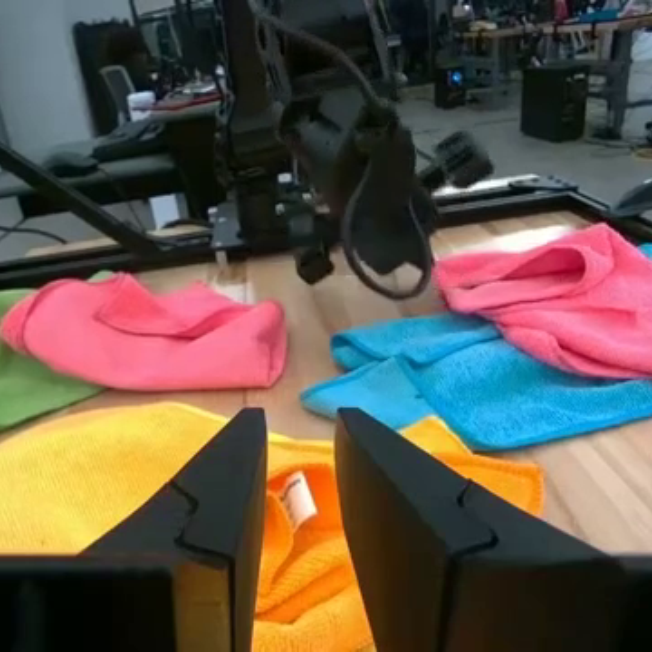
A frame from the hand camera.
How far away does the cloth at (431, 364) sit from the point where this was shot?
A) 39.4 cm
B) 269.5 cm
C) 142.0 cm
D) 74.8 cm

A

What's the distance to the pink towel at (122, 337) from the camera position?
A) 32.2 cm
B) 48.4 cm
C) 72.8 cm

B

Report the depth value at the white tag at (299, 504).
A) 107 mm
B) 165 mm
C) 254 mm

C

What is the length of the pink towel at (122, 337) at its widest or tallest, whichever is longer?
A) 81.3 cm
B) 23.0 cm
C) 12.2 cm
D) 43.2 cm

B

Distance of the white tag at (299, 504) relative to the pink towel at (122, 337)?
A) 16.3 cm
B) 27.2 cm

B

